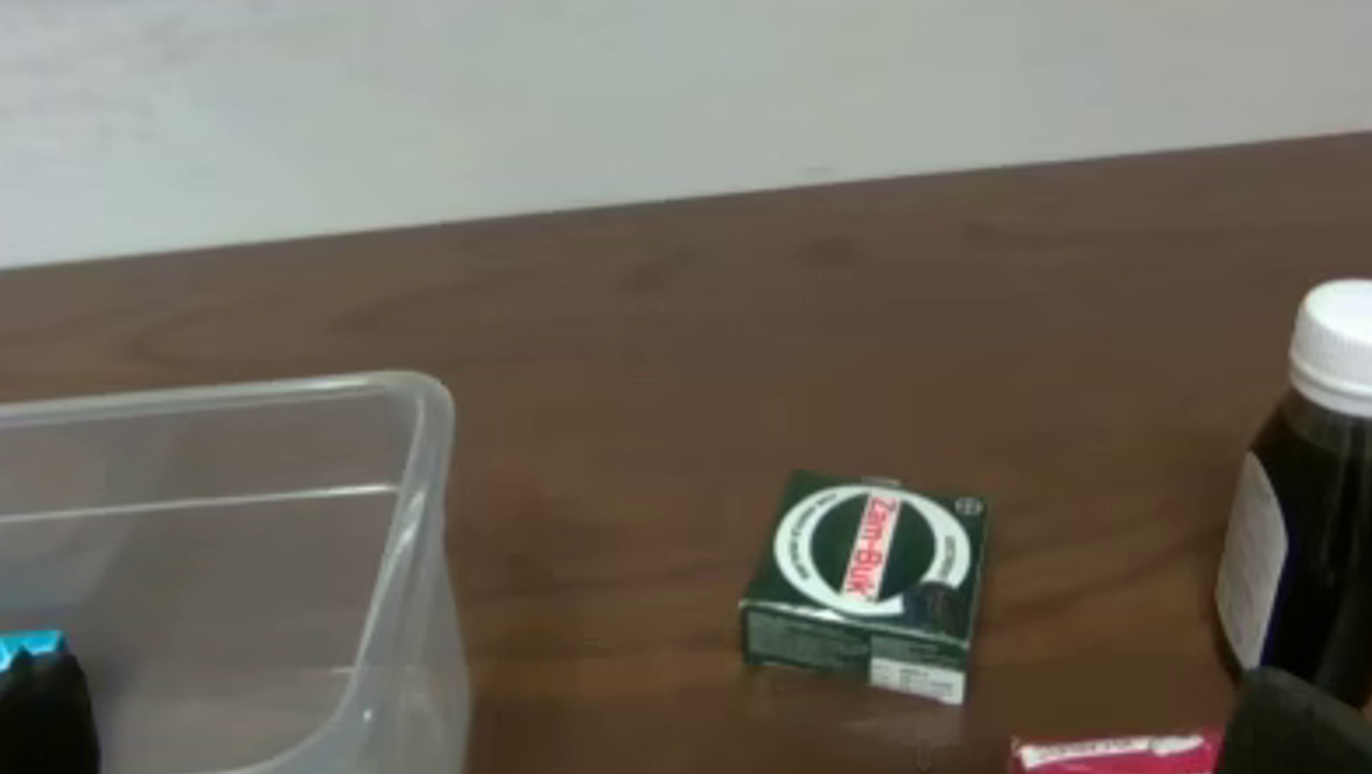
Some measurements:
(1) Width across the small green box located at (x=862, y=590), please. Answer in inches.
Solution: To fit around the small green box located at (x=862, y=590), the fingers should spread 2.3 in.
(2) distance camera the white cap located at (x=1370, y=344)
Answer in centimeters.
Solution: The camera sees the white cap located at (x=1370, y=344) at a depth of 24.7 cm.
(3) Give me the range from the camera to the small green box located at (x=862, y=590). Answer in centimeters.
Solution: From the lens, the small green box located at (x=862, y=590) is about 31.5 cm away.
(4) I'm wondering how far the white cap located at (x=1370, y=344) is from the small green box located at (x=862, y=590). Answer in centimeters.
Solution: The vector from the small green box located at (x=862, y=590) to the white cap located at (x=1370, y=344) has a length of 13.8 cm.
